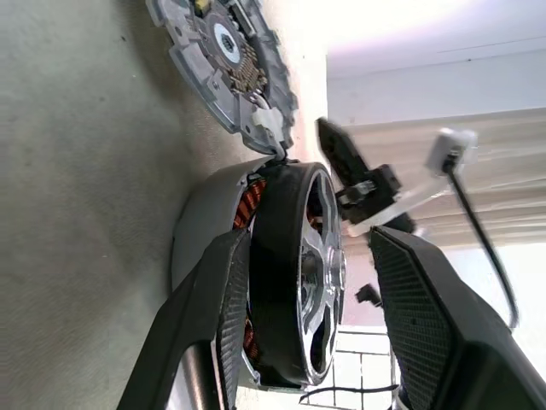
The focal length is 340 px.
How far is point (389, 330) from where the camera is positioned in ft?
0.306

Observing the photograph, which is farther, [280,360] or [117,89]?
[280,360]

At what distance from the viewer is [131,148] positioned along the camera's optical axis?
0.323ft

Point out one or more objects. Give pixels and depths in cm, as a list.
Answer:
- housing (200, 225): 12.0 cm
- rotor (294, 273): 11.5 cm

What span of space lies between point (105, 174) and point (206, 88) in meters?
0.041

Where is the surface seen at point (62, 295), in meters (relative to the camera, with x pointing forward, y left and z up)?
(0.074, 0.046, -0.020)

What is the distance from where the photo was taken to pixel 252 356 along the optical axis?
12.7 centimetres

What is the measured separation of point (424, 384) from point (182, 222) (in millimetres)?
90

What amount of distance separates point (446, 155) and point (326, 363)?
0.607 ft

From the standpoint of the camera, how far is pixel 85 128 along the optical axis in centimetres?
8.2

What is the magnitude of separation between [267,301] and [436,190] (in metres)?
0.197

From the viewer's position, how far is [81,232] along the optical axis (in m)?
0.079

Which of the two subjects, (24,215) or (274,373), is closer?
(24,215)

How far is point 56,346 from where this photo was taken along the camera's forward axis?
72 millimetres

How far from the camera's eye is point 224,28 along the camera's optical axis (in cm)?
13.4

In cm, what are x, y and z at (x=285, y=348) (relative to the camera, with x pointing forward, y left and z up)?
(12.1, -0.5, -5.1)

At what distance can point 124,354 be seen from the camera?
0.297ft

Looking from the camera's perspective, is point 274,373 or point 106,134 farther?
point 274,373
